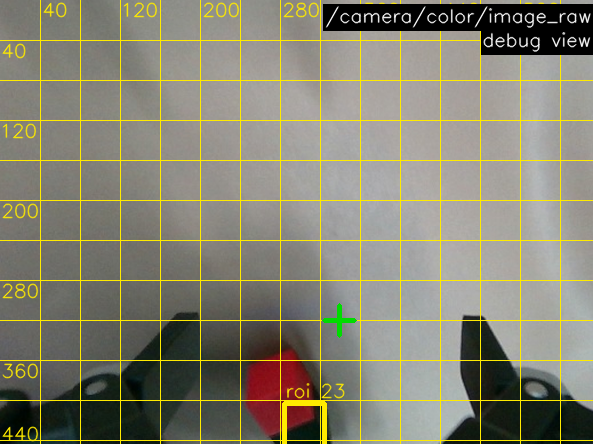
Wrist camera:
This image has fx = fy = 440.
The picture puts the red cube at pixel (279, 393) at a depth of 28.8 centimeters.
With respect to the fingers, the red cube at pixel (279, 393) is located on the left.
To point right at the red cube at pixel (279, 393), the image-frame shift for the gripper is down.
